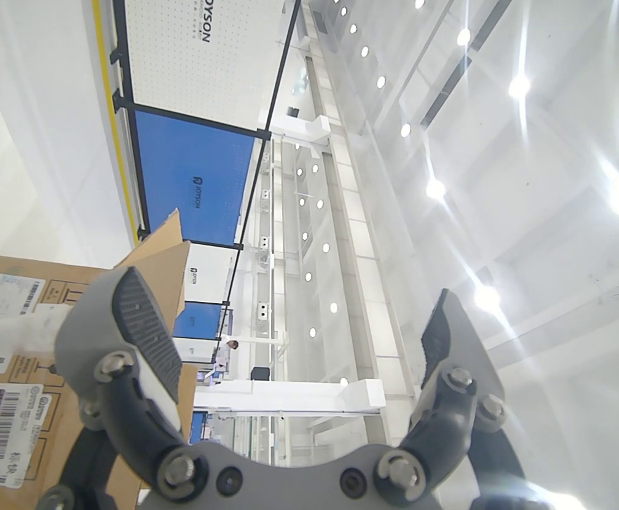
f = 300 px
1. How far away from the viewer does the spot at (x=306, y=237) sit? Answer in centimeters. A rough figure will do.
815 centimeters.
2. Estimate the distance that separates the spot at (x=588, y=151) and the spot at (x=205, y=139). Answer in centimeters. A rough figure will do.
422 centimeters.
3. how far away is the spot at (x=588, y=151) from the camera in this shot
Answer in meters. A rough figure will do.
3.43 meters.
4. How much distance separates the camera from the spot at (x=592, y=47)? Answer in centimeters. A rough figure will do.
331 centimeters.
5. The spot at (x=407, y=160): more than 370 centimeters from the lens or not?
Yep.
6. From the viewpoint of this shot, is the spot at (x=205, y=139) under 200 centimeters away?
Nope.
